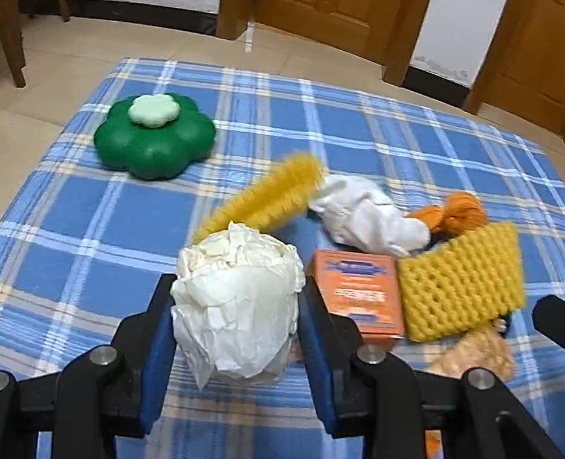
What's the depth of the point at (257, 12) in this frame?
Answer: It's roughly 1.86 m from the lens.
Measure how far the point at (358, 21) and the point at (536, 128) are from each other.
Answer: That's roughly 1.26 m.
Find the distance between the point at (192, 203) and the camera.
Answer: I'd say 0.25 m.
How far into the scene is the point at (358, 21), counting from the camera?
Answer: Somewhere near 1.72 m.
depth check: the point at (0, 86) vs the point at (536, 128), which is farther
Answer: My answer is the point at (536, 128).
